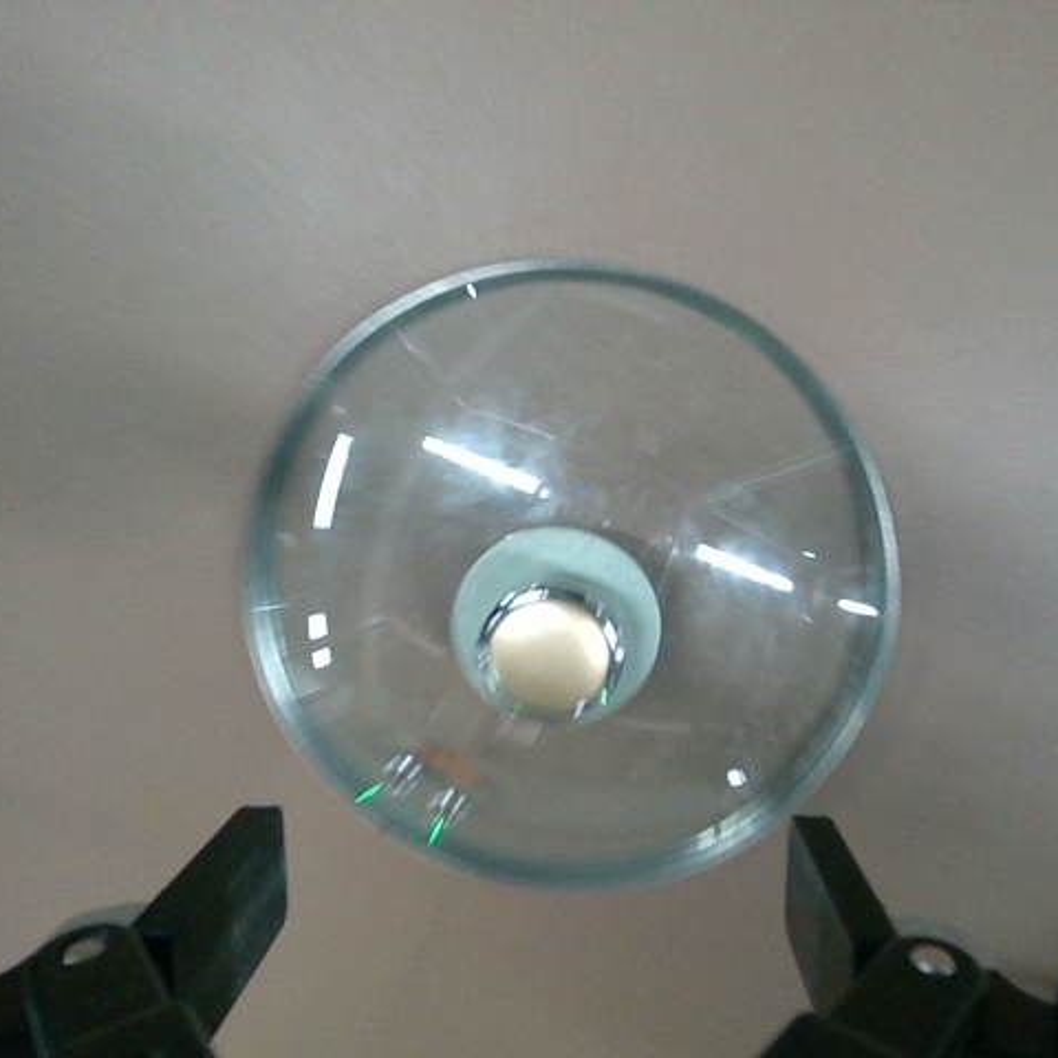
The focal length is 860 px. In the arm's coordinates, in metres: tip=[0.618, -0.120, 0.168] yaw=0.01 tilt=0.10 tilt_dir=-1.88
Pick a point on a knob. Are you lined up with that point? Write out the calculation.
Knob: at (552, 649)
Where the gripper would land: (568, 676)
Gap right in the picture ~ -0.005 m
Gap up in the picture ~ 0.008 m
Picture right, in the arm's axes = (cos(yaw), sin(yaw)) = (cos(0.01), sin(0.01)) = (1.000, 0.010)
Picture up, in the arm's axes = (-sin(yaw), cos(yaw)) = (-0.010, 1.000)
Move = gap right * picture right + gap up * picture up = -0.005 * (1.000, 0.010) + 0.008 * (-0.010, 1.000) = (-0.005, 0.008) m
Goal = tip + move = (0.618, -0.120) + (-0.005, 0.008) = (0.613, -0.112) m
Distance to move = sqrt((-0.005)**2 + 0.008**2) = 0.009 m
Lined up (within 0.02 m)? 0.009 < 0.02, so yes
